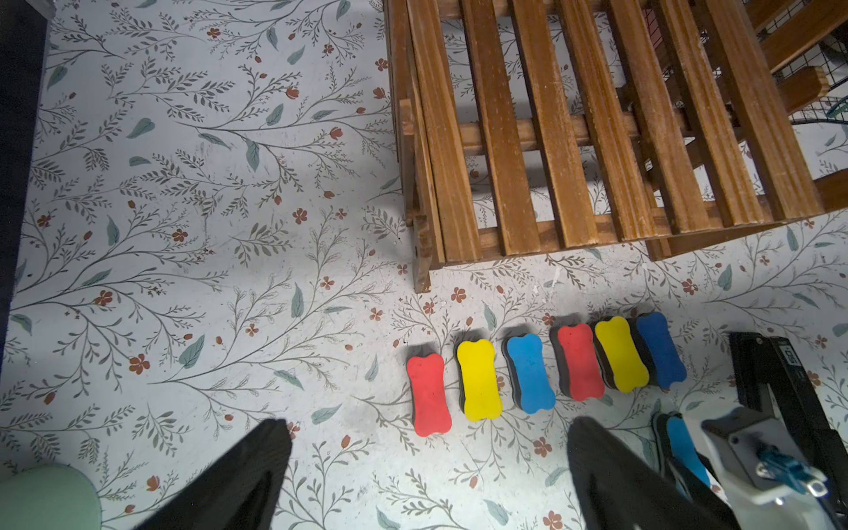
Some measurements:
- how far do the fingers have to go forward to get to the red eraser at pixel [425, 369]
Use cm.
- That'd be 15.5 cm.
- left or right to line up w/ the yellow eraser at pixel [475, 354]?
- I'm going with right.
- Are my fingertips within 40 cm of the blue eraser at pixel [534, 396]? Return a boolean.
- True
- How far ahead of the fingertips is the yellow eraser at pixel [475, 354], measured along the gripper's pointing direction in cm?
- Approx. 16.6 cm.
